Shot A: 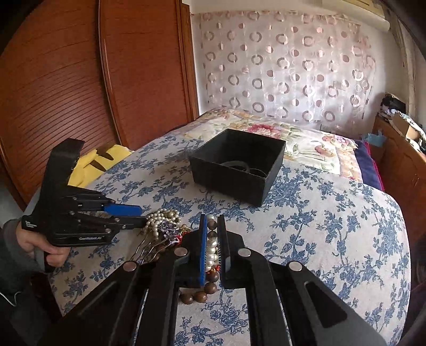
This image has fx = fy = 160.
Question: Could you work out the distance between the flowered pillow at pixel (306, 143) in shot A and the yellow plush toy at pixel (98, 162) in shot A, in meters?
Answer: 1.192m

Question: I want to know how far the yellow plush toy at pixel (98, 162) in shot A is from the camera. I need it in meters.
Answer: 0.565m

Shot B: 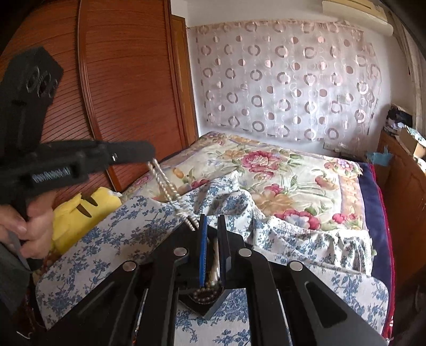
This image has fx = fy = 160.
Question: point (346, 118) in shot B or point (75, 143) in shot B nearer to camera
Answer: Point (75, 143) in shot B

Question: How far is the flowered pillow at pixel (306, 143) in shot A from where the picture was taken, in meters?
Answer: 0.960m

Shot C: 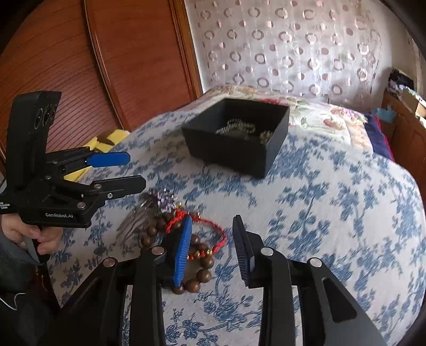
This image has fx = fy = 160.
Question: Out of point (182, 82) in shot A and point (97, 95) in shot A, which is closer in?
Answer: Point (97, 95) in shot A

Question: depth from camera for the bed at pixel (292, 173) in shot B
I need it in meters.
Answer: 0.927m

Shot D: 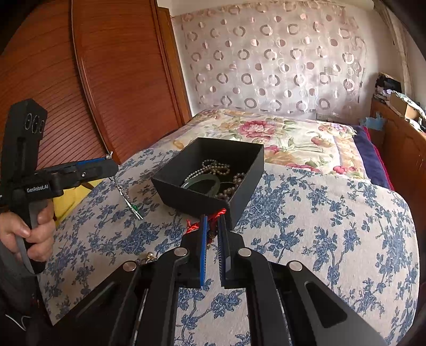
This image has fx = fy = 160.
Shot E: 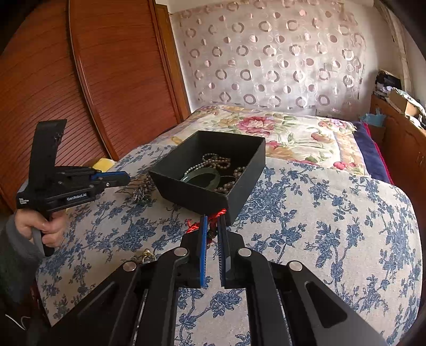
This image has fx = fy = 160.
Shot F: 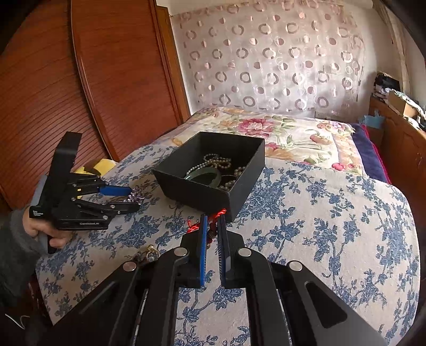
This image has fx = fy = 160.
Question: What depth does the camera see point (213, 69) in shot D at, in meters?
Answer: 1.762m

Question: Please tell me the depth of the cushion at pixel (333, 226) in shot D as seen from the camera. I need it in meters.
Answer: 0.165m

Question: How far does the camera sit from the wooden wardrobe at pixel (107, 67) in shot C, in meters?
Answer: 0.590m

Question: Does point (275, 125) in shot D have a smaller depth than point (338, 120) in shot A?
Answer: Yes

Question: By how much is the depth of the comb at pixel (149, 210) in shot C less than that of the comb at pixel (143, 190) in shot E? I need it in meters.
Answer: 0.078m

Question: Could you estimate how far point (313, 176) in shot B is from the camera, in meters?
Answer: 0.871m

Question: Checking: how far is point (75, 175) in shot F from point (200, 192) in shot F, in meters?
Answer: 0.219m

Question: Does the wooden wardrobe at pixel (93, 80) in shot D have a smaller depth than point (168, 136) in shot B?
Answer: Yes

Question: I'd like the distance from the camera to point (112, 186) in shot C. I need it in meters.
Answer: 0.123m

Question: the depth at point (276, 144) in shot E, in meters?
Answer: 0.802m

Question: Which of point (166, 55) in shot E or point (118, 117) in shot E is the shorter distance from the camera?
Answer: Point (118, 117) in shot E

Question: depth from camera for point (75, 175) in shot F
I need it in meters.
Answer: 0.206m

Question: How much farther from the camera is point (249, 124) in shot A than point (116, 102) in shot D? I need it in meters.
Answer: 0.453m

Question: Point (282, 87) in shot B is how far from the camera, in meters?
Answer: 1.486m

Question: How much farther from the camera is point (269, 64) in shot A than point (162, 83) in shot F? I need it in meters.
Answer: 0.415m

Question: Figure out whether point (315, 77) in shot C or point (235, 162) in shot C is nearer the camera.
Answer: Point (235, 162) in shot C

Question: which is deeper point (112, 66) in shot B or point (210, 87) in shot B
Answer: Point (210, 87) in shot B

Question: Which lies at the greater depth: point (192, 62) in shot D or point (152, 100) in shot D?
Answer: Point (192, 62) in shot D

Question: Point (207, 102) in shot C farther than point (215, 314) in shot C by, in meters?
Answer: 0.975m

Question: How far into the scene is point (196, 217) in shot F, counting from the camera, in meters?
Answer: 0.221m

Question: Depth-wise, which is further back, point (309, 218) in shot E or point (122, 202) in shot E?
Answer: Point (122, 202) in shot E

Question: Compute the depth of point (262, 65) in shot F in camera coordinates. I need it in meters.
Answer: 1.494m

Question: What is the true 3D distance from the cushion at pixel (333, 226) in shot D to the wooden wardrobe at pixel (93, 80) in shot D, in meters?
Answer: 1.104m

